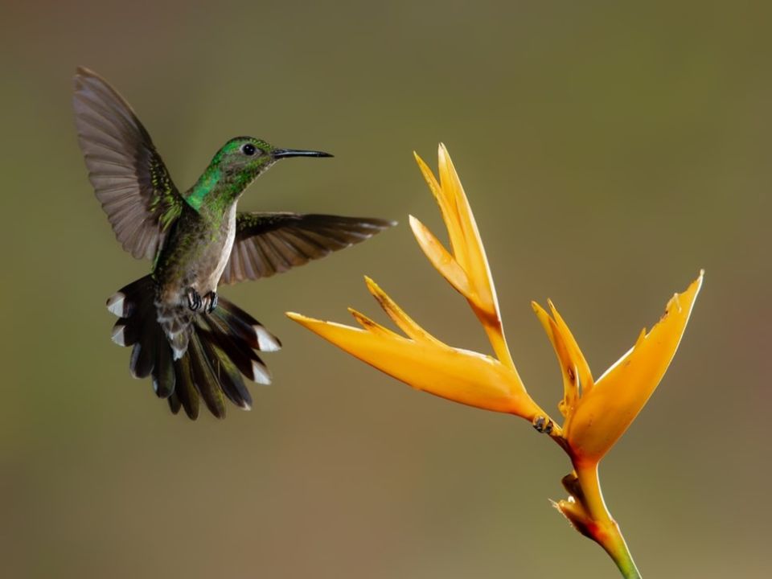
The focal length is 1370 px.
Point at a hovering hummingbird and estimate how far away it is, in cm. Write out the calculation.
Pixel: (194, 251)
Endpoints: (83, 67), (249, 405)
Size in pixels = sqrt((249 - 83)^2 + (405 - 67)^2) = 377 px
Actual size: about 13.0 cm
Distance from the camera = focal length * actual size / size in pixels = 1370 * 13.0 / 377 = 47.2 cm
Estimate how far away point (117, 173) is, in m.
0.458
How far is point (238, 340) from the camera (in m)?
0.487
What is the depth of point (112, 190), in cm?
46.1
